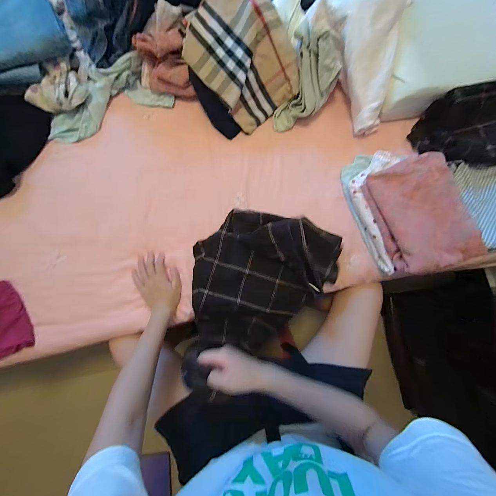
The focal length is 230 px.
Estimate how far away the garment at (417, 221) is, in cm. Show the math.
Edges: (400, 160), (449, 268)
True span ~ 25.5 cm
Apparent span = sqrt((449 - 400)**2 + (268 - 160)**2) = 119 px
Distance = focal length * true span / apparent span = 230 * 25.5 / 119 = 49.3 cm
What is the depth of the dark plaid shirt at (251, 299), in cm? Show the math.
Edges: (184, 382), (337, 235)
True span ~ 49.6 cm
Apparent span = sqrt((337 - 184)**2 + (382 - 235)**2) = 212 px
Distance = focal length * true span / apparent span = 230 * 49.6 / 212 = 53.8 cm
